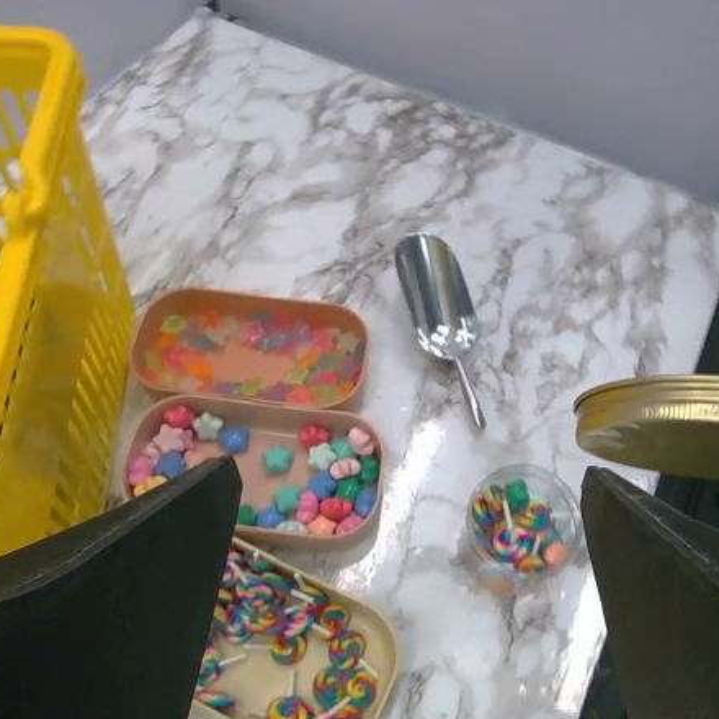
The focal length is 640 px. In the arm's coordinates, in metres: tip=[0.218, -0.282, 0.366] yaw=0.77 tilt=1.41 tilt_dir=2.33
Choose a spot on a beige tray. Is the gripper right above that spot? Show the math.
Beige tray: at (272, 425)
Where the gripper would land: (388, 675)
Error right in the image ≈ -0.100 m
Error up in the image ≈ 0.187 m
Image right, in the arm's axes = (cos(yaw), sin(yaw)) = (cos(0.77), sin(0.77)) = (0.718, 0.696)
Image up, in the arm's axes = (-sin(yaw), cos(yaw)) = (-0.696, 0.718)
Move = error right × image right + error up × image up = -0.100 × (0.718, 0.696) + 0.187 × (-0.696, 0.718) = (-0.202, 0.065) m
Goal = tip + move = (0.218, -0.282) + (-0.202, 0.065) = (0.016, -0.217) m
Distance to move = √((-0.202)² + 0.065²) = 0.212 m
Lined up (within 0.02 m)? 0.212 ≥ 0.02, so no
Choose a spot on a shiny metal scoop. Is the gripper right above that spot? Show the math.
Shiny metal scoop: at (435, 293)
Where the gripper would land: (388, 675)
Error right in the image ≈ 0.029 m
Error up in the image ≈ 0.302 m
Image right, in the arm's axes = (cos(yaw), sin(yaw)) = (cos(0.77), sin(0.77)) = (0.718, 0.696)
Image up, in the arm's axes = (-sin(yaw), cos(yaw)) = (-0.696, 0.718)
Move = error right × image right + error up × image up = 0.029 × (0.718, 0.696) + 0.302 × (-0.696, 0.718) = (-0.189, 0.237) m
Goal = tip + move = (0.218, -0.282) + (-0.189, 0.237) = (0.029, -0.045) m
Distance to move = √((-0.189)² + 0.237²) = 0.303 m
Lined up (within 0.02 m)? 0.303 ≥ 0.02, so no
